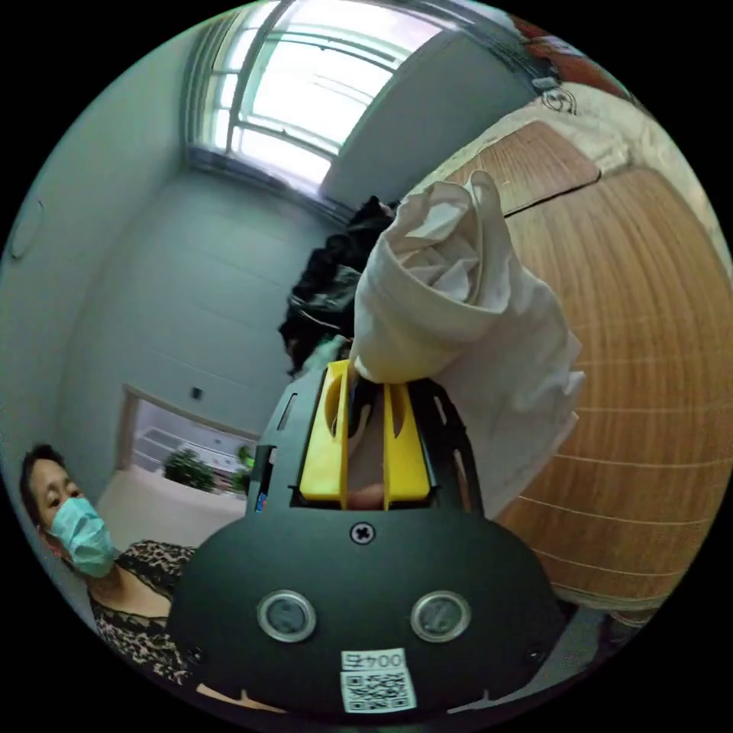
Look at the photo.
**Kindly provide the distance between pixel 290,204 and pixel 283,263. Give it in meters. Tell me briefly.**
Looks like 0.92 m.

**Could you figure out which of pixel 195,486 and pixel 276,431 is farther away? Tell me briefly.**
Probably pixel 195,486.

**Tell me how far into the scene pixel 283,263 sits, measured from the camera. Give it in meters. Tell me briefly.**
Approximately 2.15 m.

